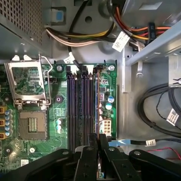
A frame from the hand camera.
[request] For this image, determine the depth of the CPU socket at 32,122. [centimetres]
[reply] 21.1 cm
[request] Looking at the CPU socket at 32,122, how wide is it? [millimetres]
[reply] 40 mm
